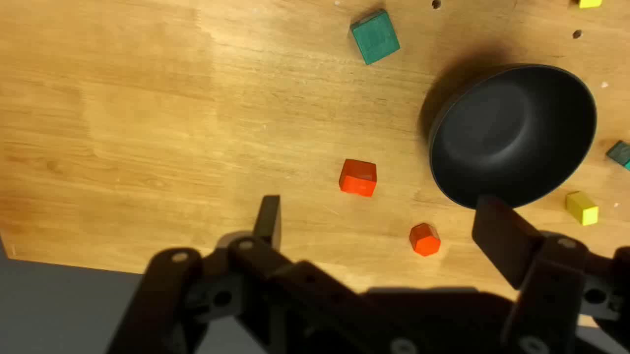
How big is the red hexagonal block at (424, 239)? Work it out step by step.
Actual span ≈ 4.7 cm
Edges: (419, 223), (430, 255)
Span in pixels = √((430 − 419)² + (255 − 223)²) = 34 px
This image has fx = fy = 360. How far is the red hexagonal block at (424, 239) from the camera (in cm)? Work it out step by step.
Distance = focal length × actual span ÷ span in pixels = 360 × 4.7 ÷ 34 = 49.8 cm
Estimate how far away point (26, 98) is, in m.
0.422
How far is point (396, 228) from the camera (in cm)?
52.2
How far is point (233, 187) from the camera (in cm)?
48.6
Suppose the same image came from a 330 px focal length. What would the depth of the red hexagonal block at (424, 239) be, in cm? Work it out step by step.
Distance = focal length × actual span ÷ span in pixels = 330 × 4.7 ÷ 34 = 45.6 cm
